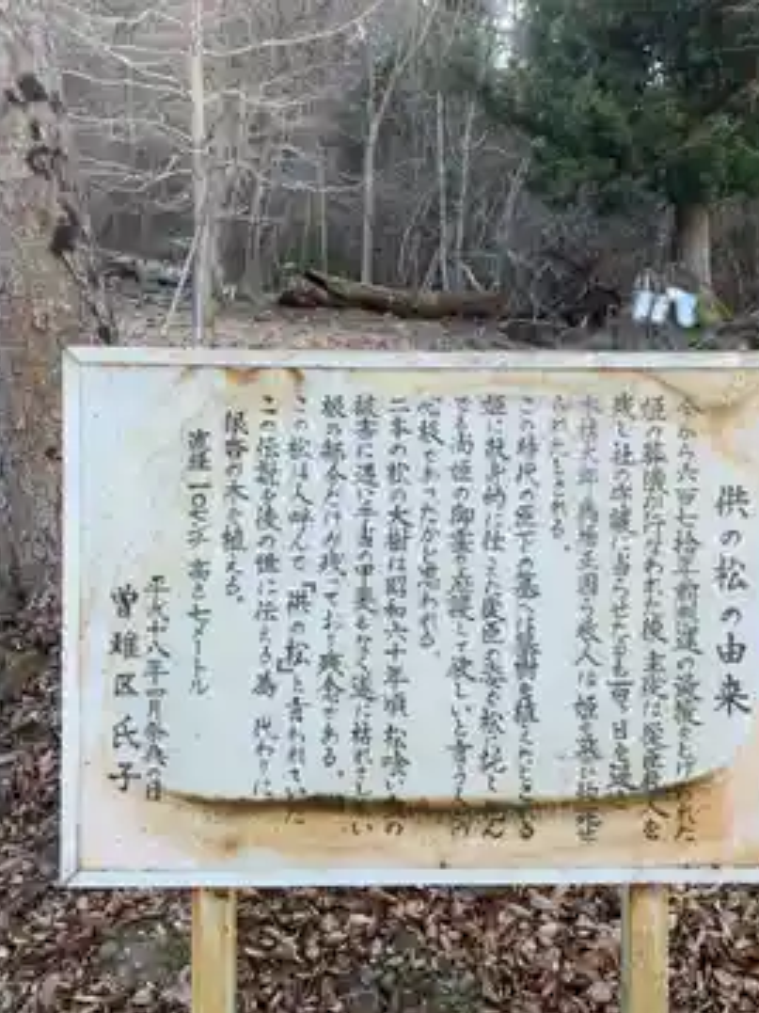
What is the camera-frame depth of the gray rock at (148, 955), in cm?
313.2
